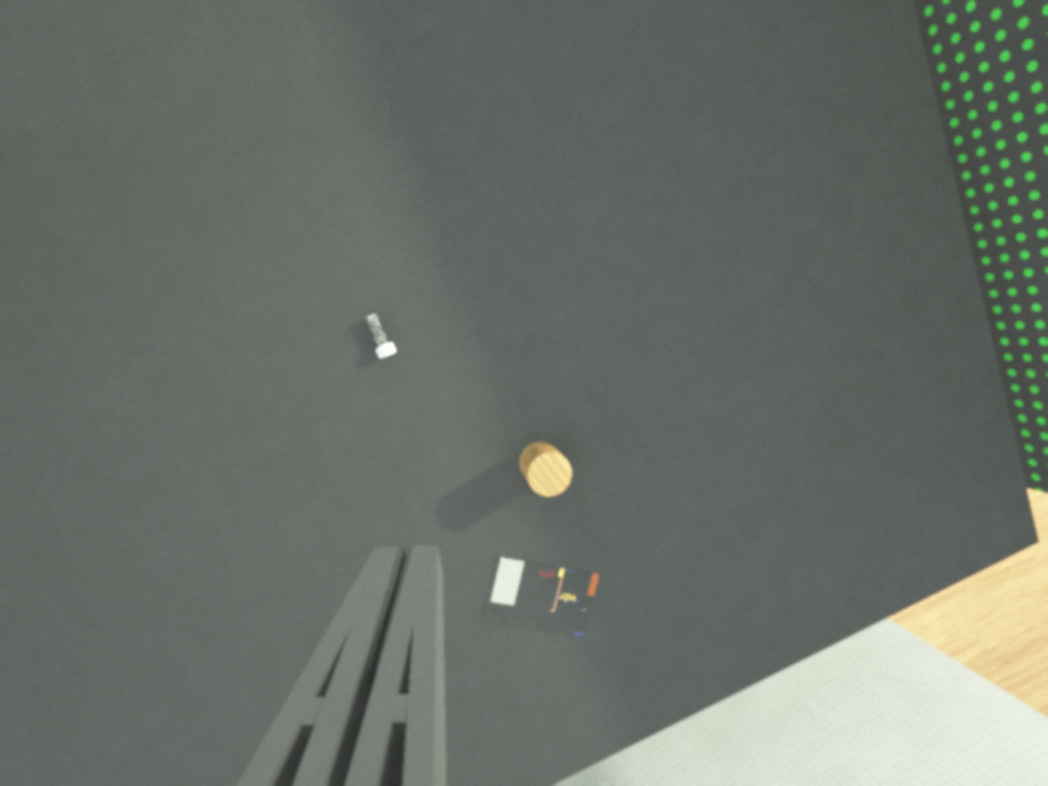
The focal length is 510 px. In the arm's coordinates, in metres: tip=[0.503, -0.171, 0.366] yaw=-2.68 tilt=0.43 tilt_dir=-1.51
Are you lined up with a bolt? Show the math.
Bolt: at (379, 334)
Where the gripper would land: (435, 393)
Gap right in the image ≈ -0.035 m
Gap up in the image ≈ 0.046 m
Image right, in the arm's axes = (cos(yaw), sin(yaw)) = (cos(-2.68), sin(-2.68)) = (-0.895, -0.445)
Image up, in the arm's axes = (-sin(yaw), cos(yaw)) = (0.445, -0.895)
Move = gap right × image right + gap up × image up = -0.035 × (-0.895, -0.445) + 0.046 × (0.445, -0.895) = (0.052, -0.026) m
Target = tip + move = (0.503, -0.171) + (0.052, -0.026) = (0.555, -0.197) m
Length of the move = √(0.052² + (-0.026)²) = 0.058 m
Lined up (within 0.02 m)? 0.058 ≥ 0.02, so no
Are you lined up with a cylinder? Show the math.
Cylinder: at (545, 469)
Where the gripper would land: (435, 393)
Gap right in the image ≈ 0.073 m
Gap up in the image ≈ -0.054 m
Image right, in the arm's axes = (cos(yaw), sin(yaw)) = (cos(-2.68), sin(-2.68)) = (-0.895, -0.445)
Image up, in the arm's axes = (-sin(yaw), cos(yaw)) = (0.445, -0.895)
Move = gap right × image right + gap up × image up = 0.073 × (-0.895, -0.445) + (-0.054) × (0.445, -0.895) = (-0.089, 0.016) m
Target = tip + move = (0.503, -0.171) + (-0.089, 0.016) = (0.414, -0.155) m
Length of the move = √((-0.089)² + 0.016²) = 0.090 m
Lined up (within 0.02 m)? 0.090 ≥ 0.02, so no
